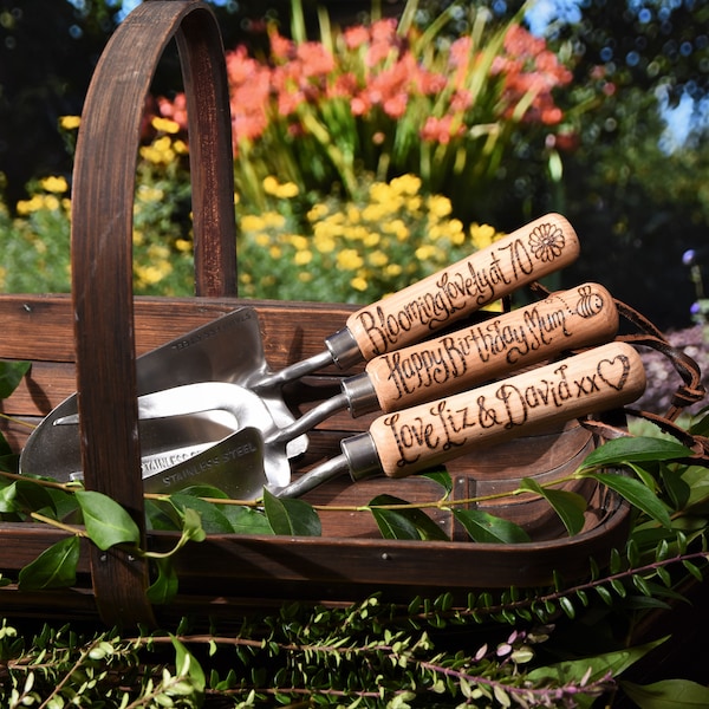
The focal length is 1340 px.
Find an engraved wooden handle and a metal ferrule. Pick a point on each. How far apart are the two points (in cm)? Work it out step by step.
Engraved wooden handle: pixel (507, 409), depth ≈ 60.1 cm
Metal ferrule: pixel (362, 456), depth ≈ 62.8 cm
Gap across the image ≈ 6.9 cm
Depth gap = 62.8 - 60.1 = 2.7 cm
Total distance = √(gap across the image² + depth gap²) = √(6.9² + 2.7²) = 7.4 cm
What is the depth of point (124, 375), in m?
0.522
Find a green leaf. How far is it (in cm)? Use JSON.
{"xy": [633, 451], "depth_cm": 57.6}
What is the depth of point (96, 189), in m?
0.525
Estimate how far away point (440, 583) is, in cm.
54.8
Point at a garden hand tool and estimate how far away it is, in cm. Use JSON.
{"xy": [370, 323], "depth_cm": 69.2}
